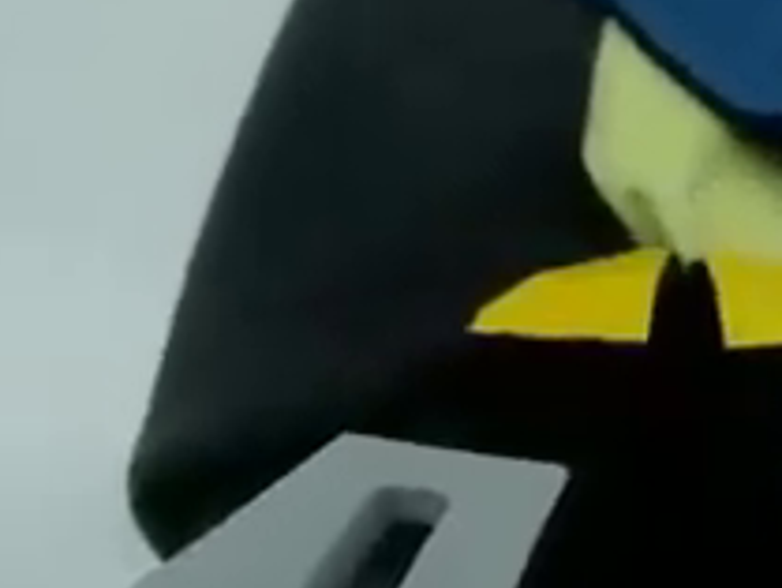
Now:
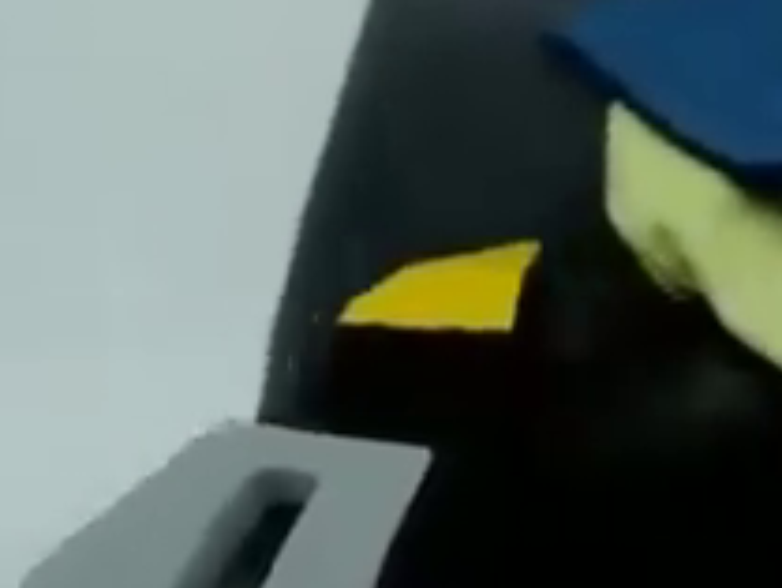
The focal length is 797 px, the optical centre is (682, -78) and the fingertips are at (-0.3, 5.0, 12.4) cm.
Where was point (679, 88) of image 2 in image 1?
[681, 12]
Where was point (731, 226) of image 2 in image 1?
[718, 184]
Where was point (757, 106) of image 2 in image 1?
[769, 42]
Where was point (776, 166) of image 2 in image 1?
[780, 117]
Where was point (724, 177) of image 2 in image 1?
[717, 124]
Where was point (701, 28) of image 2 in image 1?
out of view
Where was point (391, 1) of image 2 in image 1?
out of view
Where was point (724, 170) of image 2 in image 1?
[719, 115]
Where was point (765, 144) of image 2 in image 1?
[771, 88]
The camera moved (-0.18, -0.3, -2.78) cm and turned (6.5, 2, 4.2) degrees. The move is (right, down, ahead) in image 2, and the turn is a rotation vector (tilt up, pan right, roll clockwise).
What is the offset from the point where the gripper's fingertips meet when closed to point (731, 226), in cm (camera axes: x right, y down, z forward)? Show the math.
Match in image 1: (718, 184)
Lens distortion: too large to triangulate
Depth by eye ≈ 15.8 cm
Right of the camera ≈ 1.0 cm
Down from the camera ≈ 6.4 cm
Offset = (right, down, depth) - fingertips = (1.0, 6.4, 15.8) - (-0.3, 5.0, 12.4) = (1.3, 1.4, 3.4) cm
Would closing now pinch that exact spot? no
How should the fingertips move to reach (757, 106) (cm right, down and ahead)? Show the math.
Match in image 1: (769, 42)
Lens distortion: too large to triangulate
Depth by eye ≈ 18.6 cm
Right of the camera = (x - centre x) × depth / focal length = (757 - 682) × 18.6 / 797 = 1.8 cm
Down from the camera = (y - centre y) × depth / focal length = (106 - (-78)) × 18.6 / 797 = 4.3 cm
Offset = (right, down, depth) - fingertips = (1.8, 4.3, 18.6) - (-0.3, 5.0, 12.4) = (2.1, -0.7, 6.2) cm
Would closing now pinch that exact spot? no
